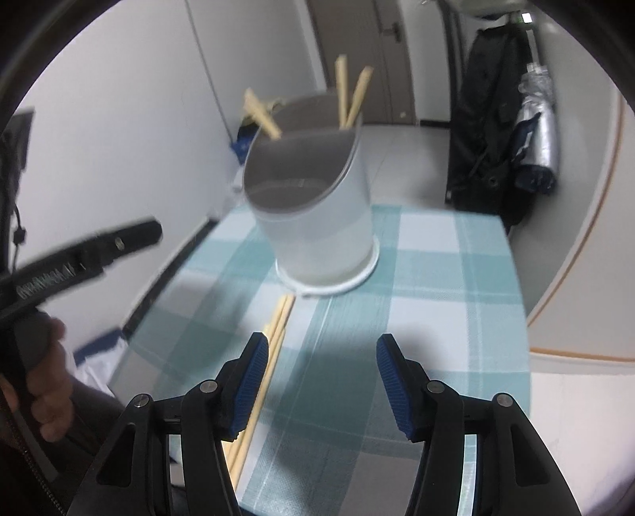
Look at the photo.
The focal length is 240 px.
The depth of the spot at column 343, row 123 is 18.7 centimetres.
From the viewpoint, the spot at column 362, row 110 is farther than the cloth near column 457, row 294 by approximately 181.5 centimetres.
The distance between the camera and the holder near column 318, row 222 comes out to 18.1 centimetres.
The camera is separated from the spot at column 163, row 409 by 6.2 centimetres.
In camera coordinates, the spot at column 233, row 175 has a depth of 126.4 centimetres.
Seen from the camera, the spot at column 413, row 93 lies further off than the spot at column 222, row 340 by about 146.6 centimetres.
